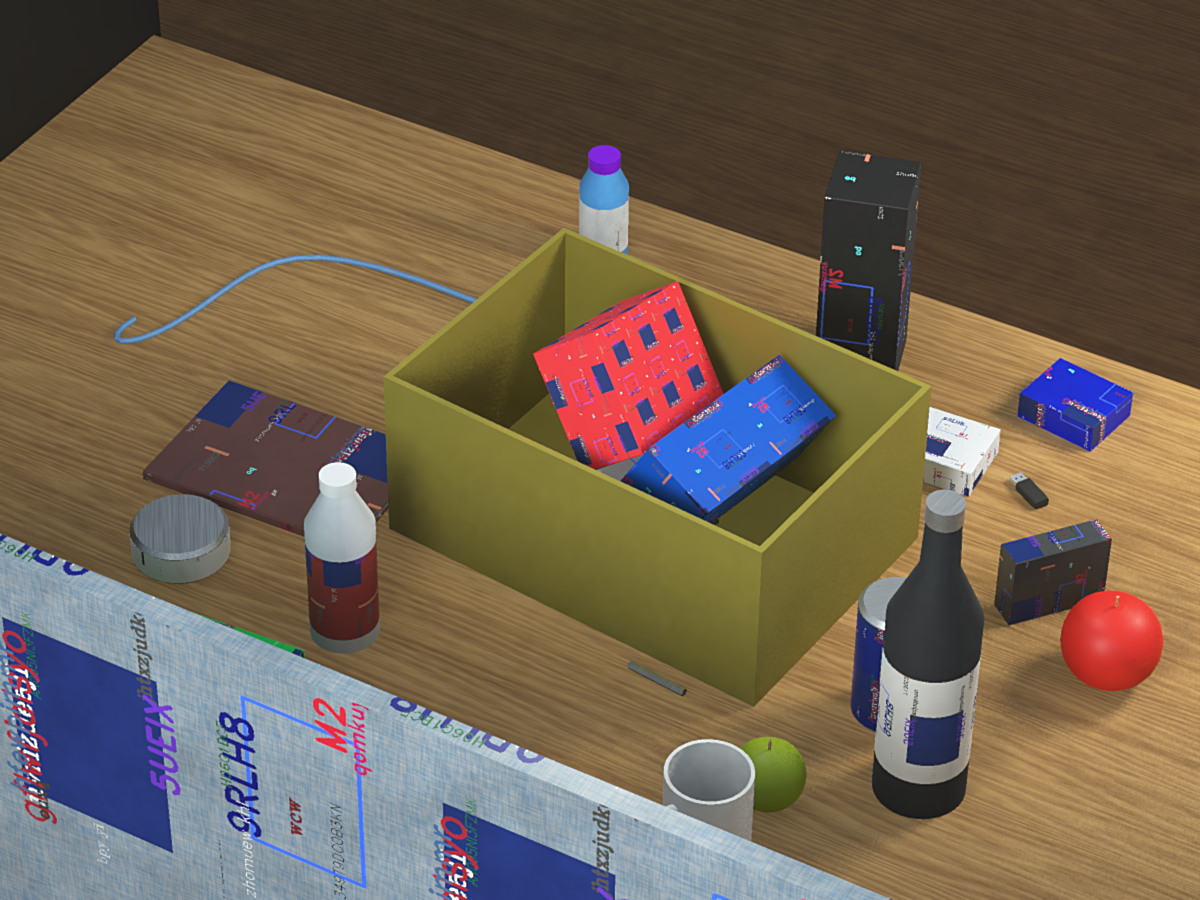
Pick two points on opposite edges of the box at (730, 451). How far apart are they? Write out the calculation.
Actual span ≈ 8.2 cm
Endpoints: (700, 411), (758, 487)
Span in pixels = √((758 − 700)² + (487 − 411)²) = 96 px
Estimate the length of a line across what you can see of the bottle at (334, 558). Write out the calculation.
Actual span ≈ 5.7 cm
Endpoints: (306, 560), (376, 556)
Span in pixels = √((376 − 306)² + (560 − 556)²) = 70 px
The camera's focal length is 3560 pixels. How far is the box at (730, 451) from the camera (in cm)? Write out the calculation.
Distance from the camera = focal length × actual span / span in pixels = 3560 × 8.2 / 96 = 304.1 cm
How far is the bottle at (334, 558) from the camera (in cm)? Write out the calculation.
Distance from the camera = focal length × actual span / span in pixels = 3560 × 5.7 / 70 = 289.9 cm
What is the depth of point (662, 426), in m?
2.98
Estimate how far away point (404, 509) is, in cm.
307.2
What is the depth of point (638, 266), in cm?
311.5
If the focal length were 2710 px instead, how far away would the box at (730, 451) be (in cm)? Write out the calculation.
Distance from the camera = focal length × actual span / span in pixels = 2710 × 8.2 / 96 = 231.5 cm
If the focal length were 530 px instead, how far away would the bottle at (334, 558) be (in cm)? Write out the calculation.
Distance from the camera = focal length × actual span / span in pixels = 530 × 5.7 / 70 = 43.2 cm
